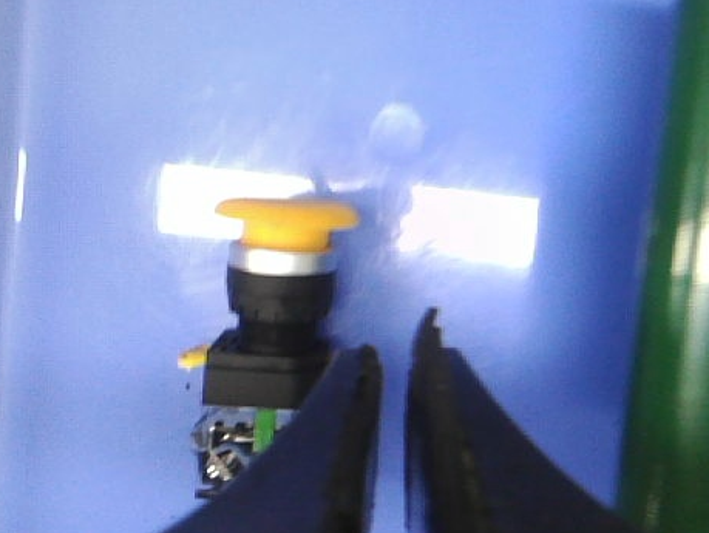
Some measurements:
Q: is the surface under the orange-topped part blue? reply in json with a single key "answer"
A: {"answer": "yes"}
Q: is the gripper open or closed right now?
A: it's nearly closed, with just a small gap between the fingertips.
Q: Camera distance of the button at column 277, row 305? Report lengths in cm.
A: 19.2
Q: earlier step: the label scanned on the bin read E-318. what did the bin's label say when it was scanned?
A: the bin's label read E-318.
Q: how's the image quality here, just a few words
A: a bit blurry, with bright glare
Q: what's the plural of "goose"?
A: the plural of "goose" is "geese".
